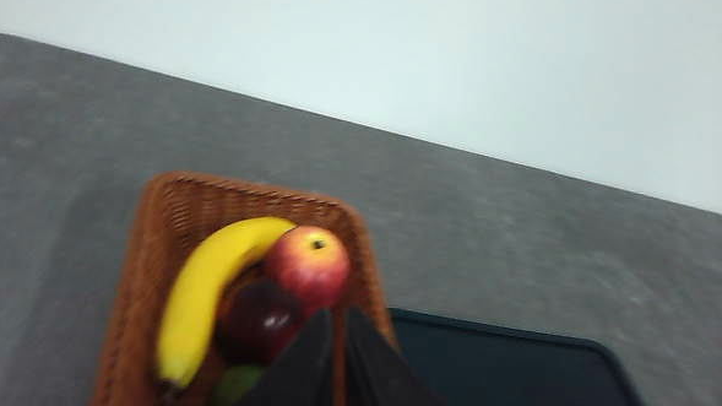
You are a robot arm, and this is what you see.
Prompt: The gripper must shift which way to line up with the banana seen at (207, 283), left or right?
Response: Left

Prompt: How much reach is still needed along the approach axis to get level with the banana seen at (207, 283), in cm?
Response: 25.5 centimeters

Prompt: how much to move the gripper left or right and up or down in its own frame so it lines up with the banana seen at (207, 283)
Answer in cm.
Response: 9.8 centimeters to the left / 13.7 centimeters down

